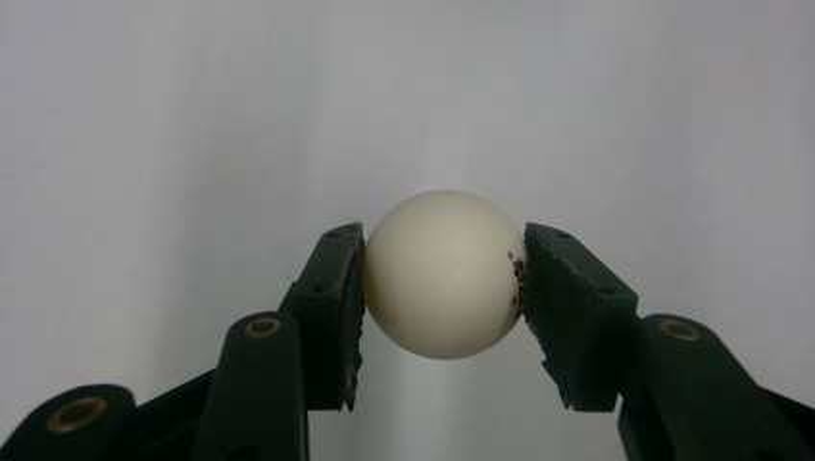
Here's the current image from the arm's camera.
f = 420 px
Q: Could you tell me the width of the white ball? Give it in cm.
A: 3.2 cm
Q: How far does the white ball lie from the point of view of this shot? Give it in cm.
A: 7.9 cm
